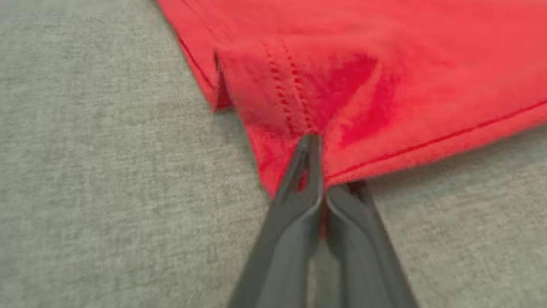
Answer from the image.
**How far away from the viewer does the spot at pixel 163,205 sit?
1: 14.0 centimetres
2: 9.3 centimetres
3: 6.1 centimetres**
2

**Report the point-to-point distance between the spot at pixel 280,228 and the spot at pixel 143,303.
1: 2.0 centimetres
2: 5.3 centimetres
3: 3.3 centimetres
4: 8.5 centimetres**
3

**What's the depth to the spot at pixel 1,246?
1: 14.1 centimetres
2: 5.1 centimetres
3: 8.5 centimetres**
3

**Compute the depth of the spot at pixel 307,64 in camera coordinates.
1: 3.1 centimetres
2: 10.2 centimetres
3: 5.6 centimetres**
2

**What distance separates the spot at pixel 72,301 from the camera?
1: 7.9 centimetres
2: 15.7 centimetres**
1

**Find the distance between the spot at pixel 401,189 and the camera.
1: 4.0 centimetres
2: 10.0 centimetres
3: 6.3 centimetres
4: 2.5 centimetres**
2

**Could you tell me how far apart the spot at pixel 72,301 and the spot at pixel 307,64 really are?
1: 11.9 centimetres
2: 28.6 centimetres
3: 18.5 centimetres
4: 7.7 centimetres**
4

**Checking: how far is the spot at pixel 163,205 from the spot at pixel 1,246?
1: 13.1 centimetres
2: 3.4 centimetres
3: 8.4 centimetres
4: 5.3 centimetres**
2

